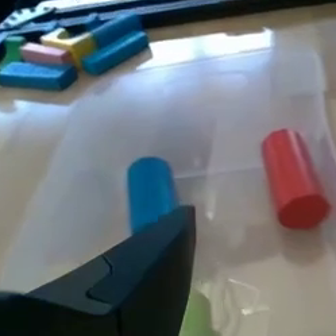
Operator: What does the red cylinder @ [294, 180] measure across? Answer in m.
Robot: Around 0.027 meters
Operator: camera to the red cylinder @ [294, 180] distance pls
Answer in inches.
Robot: Around 9.5 inches
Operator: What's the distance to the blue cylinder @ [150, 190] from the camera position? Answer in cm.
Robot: Around 25.5 centimeters
